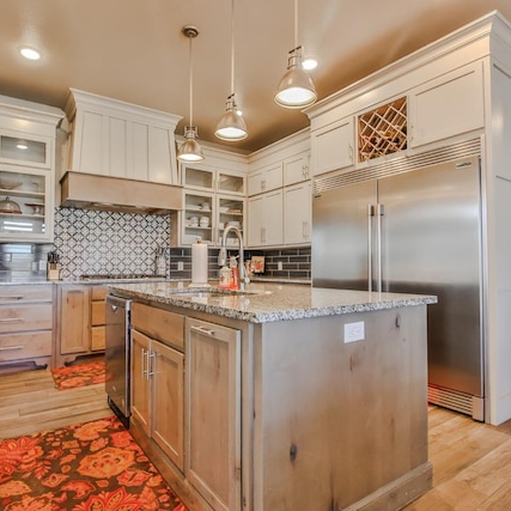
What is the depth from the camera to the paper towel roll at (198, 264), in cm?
256.1
